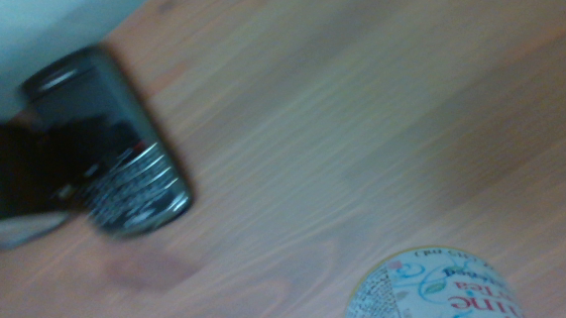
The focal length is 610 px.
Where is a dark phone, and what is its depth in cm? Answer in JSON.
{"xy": [133, 188], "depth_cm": 36.5}
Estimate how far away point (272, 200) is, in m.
0.344
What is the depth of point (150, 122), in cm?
36.8
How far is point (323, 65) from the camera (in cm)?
33.4
